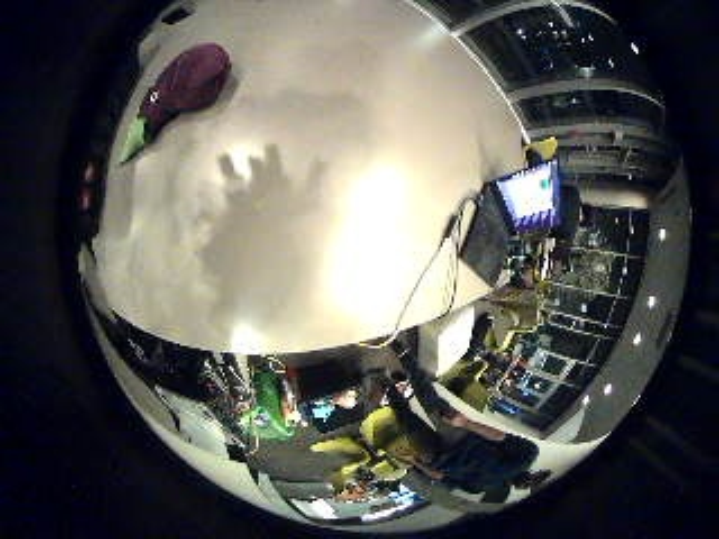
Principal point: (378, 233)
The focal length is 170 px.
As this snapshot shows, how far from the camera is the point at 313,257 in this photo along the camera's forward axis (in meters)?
0.223

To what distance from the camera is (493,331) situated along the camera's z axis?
2170 millimetres

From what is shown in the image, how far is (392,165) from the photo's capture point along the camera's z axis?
279 millimetres

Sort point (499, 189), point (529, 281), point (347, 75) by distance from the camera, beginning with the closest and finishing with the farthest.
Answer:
1. point (347, 75)
2. point (499, 189)
3. point (529, 281)

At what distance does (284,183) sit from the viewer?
194mm

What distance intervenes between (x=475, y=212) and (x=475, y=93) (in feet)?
1.366

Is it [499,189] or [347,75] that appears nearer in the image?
[347,75]

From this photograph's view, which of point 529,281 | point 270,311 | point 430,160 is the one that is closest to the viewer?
point 270,311

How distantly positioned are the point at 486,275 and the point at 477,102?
591 mm

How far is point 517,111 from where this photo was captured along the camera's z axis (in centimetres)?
171.2

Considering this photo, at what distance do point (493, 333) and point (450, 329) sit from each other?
1.990 meters

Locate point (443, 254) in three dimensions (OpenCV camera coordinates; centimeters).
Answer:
(14.8, 6.9, 38.0)

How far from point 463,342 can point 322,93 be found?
6.056 feet

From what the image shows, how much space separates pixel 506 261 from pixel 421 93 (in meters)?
0.720

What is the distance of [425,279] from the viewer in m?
0.353

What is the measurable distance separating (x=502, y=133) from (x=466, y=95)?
11.55 inches

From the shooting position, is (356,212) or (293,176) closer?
(293,176)

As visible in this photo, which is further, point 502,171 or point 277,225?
point 502,171

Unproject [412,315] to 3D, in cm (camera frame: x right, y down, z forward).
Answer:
(6.9, 20.0, 34.4)

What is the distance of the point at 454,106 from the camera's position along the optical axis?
0.367 metres

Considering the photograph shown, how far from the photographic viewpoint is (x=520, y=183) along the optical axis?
40.4 centimetres

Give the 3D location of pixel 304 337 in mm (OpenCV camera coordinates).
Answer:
(-121, 178, 221)

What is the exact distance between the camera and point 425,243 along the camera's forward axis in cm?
34.1
